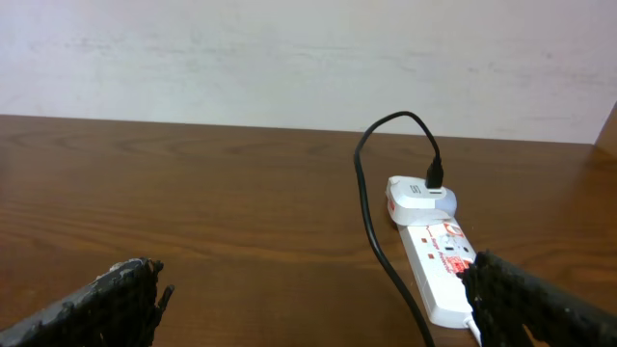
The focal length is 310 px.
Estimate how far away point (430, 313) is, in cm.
27.0
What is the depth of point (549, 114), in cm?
59.5
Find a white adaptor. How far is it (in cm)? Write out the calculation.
Location: (420, 206)
Edges: (412, 178), (468, 326)
Apparent span = sqrt((468 - 412)^2 + (326 - 178)^2) = 158 px
Physical span: about 15.5 cm
Distance = focal length * physical span / apparent span = 310 * 15.5 / 158 = 30.4 cm
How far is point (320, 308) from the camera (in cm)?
27.8
